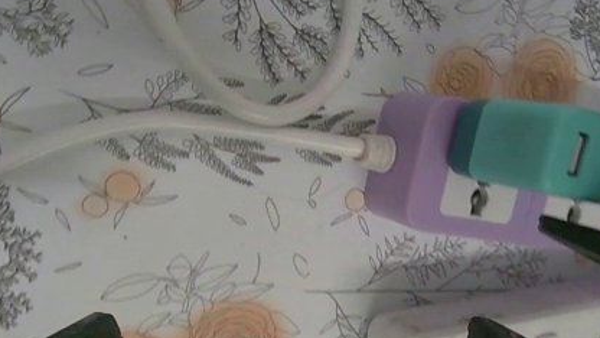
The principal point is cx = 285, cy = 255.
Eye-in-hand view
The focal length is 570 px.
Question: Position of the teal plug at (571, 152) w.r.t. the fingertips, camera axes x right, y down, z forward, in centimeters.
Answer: (8.0, -4.8, 1.0)

